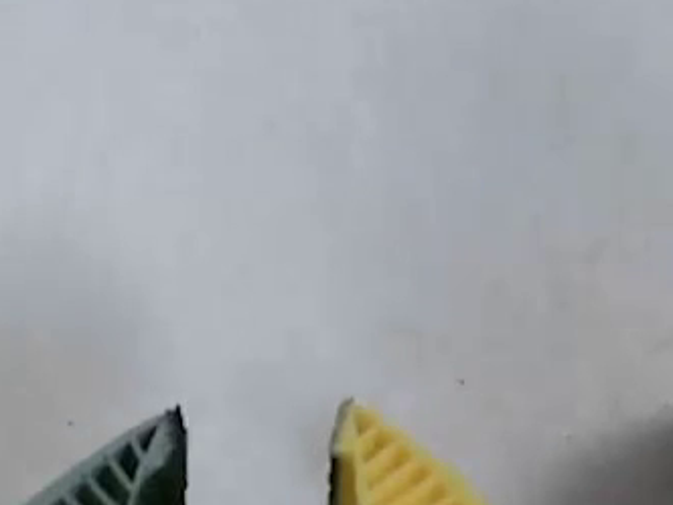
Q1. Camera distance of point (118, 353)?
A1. about 19.0 centimetres

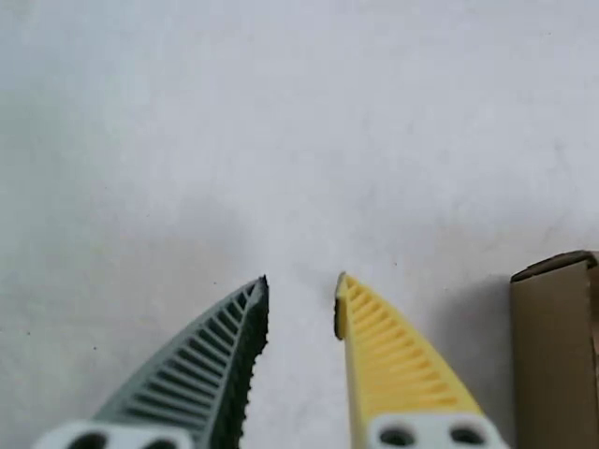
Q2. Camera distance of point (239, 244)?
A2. about 19.5 centimetres

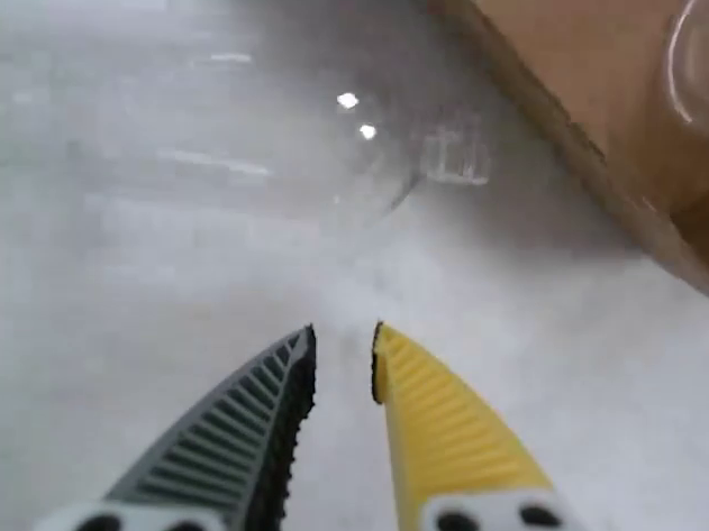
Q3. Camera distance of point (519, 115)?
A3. about 14.0 centimetres

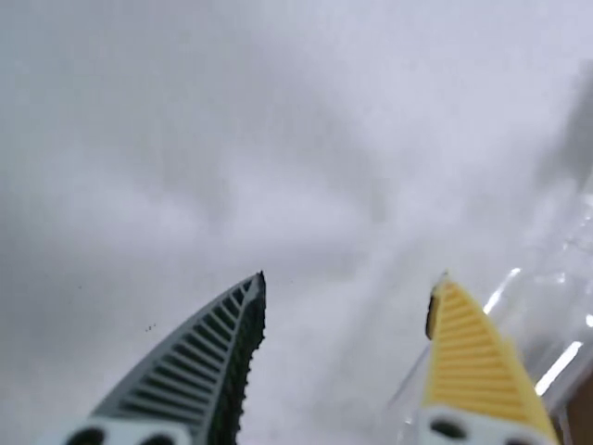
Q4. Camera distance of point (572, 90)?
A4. about 13.1 centimetres

